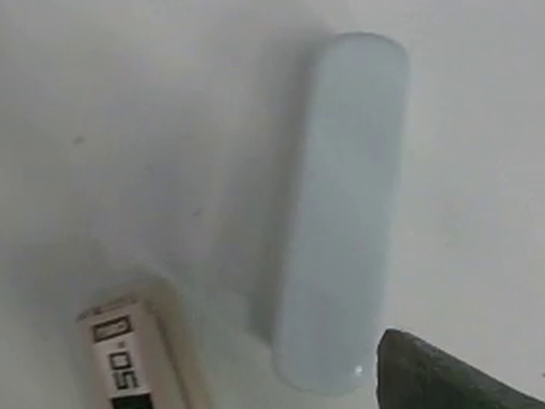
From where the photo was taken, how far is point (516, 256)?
10.77 inches

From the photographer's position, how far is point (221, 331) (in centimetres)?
27.7

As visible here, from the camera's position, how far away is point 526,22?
0.28 metres

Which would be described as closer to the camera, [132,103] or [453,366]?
[453,366]

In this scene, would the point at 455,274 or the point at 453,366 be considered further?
the point at 455,274

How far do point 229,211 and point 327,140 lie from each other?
0.04 metres

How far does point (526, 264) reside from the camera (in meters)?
0.27

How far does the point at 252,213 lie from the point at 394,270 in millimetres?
53

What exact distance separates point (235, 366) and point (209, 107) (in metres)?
0.09

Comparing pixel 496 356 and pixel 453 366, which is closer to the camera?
pixel 453 366

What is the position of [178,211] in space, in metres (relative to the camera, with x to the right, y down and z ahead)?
(-0.035, 0.002, 0.279)

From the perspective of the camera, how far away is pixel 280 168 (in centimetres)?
27.9

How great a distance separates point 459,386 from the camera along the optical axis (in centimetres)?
11.5

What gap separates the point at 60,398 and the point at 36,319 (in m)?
0.03

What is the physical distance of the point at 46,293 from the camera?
0.28 m

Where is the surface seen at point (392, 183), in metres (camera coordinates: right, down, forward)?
(0.040, -0.007, 0.274)

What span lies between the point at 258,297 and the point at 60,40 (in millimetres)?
120

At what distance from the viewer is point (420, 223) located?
0.28 meters

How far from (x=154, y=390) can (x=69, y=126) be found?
0.347ft

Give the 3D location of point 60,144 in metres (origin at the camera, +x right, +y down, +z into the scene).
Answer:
(-0.080, -0.023, 0.282)

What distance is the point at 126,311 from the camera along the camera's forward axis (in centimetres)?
24.8
